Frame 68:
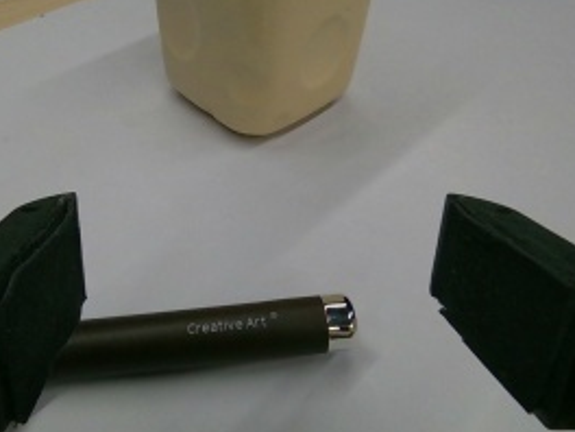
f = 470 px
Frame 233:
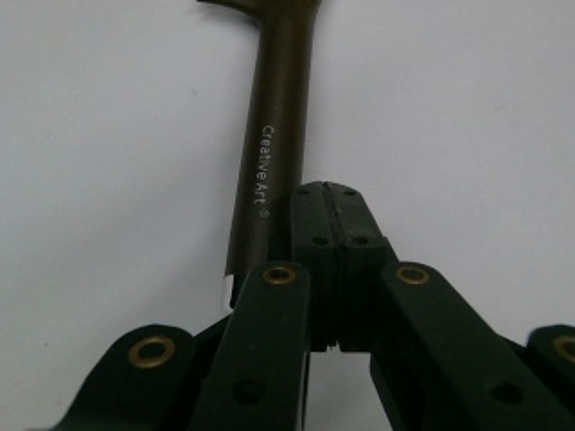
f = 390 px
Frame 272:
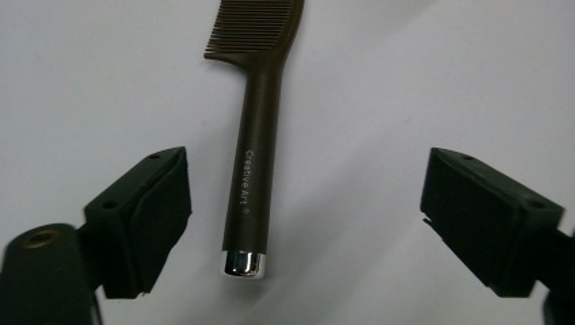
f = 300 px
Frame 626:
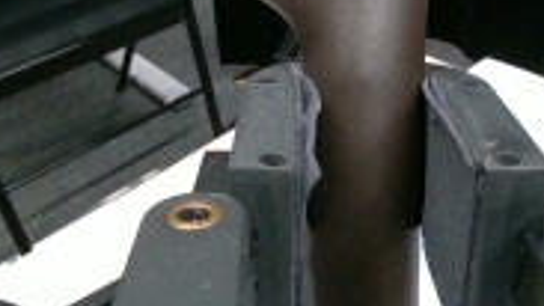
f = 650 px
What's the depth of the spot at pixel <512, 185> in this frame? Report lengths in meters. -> Depth: 0.077 m.
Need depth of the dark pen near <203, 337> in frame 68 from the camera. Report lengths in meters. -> 0.146 m.
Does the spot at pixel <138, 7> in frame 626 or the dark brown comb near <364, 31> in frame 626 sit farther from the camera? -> The spot at pixel <138, 7> in frame 626, it's more distant.
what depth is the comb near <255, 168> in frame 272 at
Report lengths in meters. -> 0.132 m.
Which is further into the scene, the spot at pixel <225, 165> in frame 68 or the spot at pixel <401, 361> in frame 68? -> The spot at pixel <225, 165> in frame 68 is the more distant one.
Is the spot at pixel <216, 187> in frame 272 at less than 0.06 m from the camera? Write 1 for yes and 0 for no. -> 0
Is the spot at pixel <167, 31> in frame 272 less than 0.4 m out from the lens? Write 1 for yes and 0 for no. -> 1
